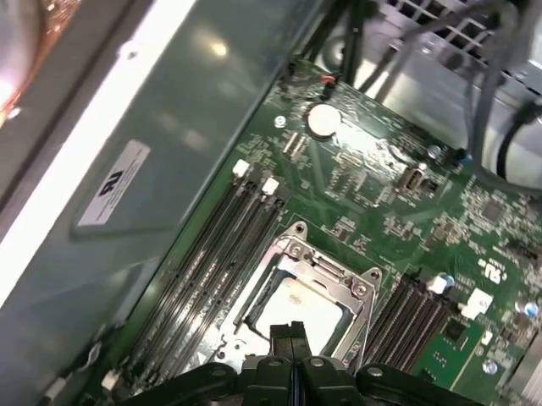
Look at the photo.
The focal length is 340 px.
Question: Tell me the distance from the viewpoint to the cpu cover seen at <326, 269>. [centimeters] A rough figure will do. Answer in JSON.
Answer: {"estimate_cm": 21}

Question: Depth reading at pixel <185, 194>? [centimeters] A rough figure will do. Answer in JSON.
Answer: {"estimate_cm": 18}

Question: in the picture how much farther away pixel <194, 77> is than pixel <98, 57>
[centimeters] A rough figure will do. Answer in JSON.
Answer: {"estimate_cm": 5}

Question: quick q: pixel <108, 168> under 20 centimetres from the cam? Answer in JSON.
Answer: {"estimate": true}

